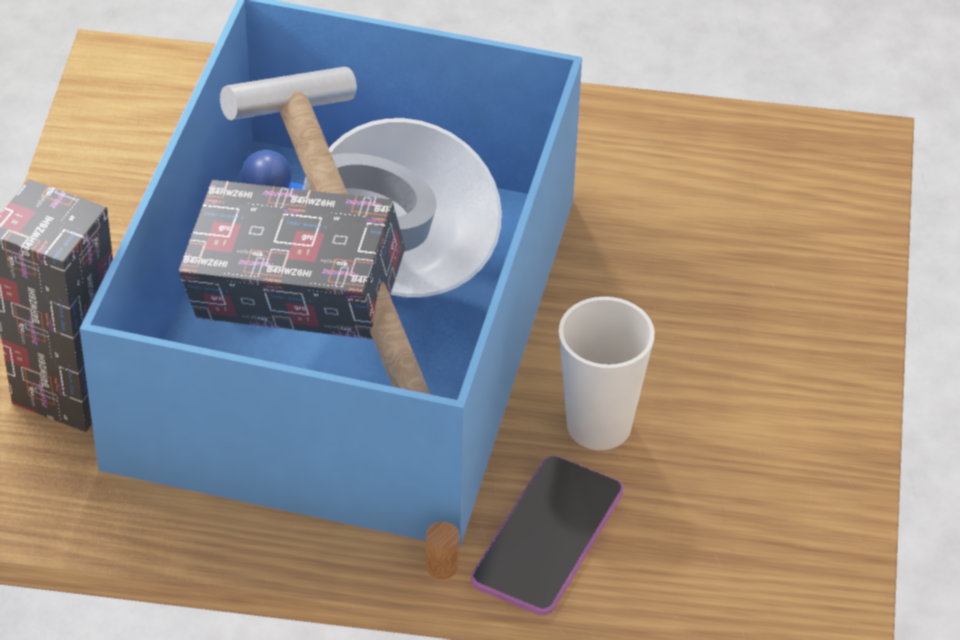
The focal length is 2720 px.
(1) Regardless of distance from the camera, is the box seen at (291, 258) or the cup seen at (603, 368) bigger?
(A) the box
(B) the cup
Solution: A
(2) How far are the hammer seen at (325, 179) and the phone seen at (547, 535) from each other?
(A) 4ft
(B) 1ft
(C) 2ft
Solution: B
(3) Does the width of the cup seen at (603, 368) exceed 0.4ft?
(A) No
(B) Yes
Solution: A
